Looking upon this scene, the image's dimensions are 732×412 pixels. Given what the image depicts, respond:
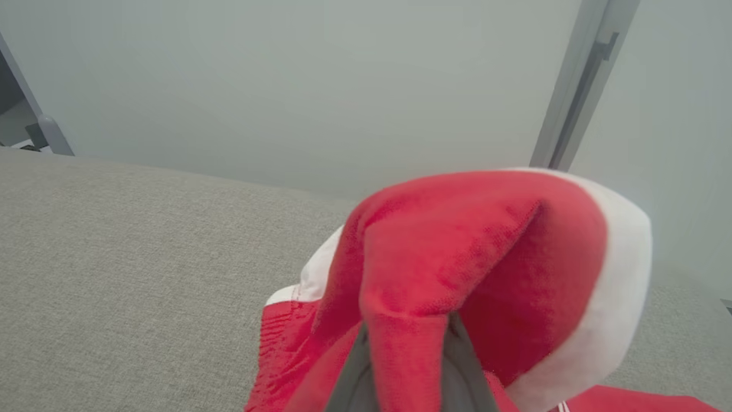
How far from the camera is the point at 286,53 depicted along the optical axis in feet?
1.840

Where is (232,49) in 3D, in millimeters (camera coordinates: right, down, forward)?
(-193, -229, 577)

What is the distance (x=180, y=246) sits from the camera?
1.123 ft

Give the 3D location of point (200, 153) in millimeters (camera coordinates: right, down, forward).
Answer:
(-295, -94, 715)

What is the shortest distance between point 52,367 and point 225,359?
0.352 feet

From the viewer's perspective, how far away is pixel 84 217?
1.242ft

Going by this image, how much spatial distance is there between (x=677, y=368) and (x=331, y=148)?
530 millimetres

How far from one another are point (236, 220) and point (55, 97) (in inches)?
22.97

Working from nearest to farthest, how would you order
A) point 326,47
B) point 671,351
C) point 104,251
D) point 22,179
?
point 671,351
point 104,251
point 22,179
point 326,47

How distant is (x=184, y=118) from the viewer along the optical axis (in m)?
0.673

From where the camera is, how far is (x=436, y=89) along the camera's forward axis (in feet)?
1.761

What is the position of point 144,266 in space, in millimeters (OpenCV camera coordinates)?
(-178, 50, 321)

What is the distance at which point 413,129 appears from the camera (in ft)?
1.906

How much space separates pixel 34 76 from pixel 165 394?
731mm

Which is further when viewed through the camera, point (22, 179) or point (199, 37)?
point (199, 37)

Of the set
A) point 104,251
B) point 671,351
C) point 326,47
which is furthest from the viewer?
point 326,47

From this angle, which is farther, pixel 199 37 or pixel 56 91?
pixel 56 91

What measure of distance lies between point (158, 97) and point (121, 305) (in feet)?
1.573

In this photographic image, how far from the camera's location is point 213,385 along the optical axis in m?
0.238

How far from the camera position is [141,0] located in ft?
1.852

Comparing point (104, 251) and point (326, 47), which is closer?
point (104, 251)

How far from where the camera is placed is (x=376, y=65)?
1.767 ft

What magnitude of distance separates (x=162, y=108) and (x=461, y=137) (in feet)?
1.646
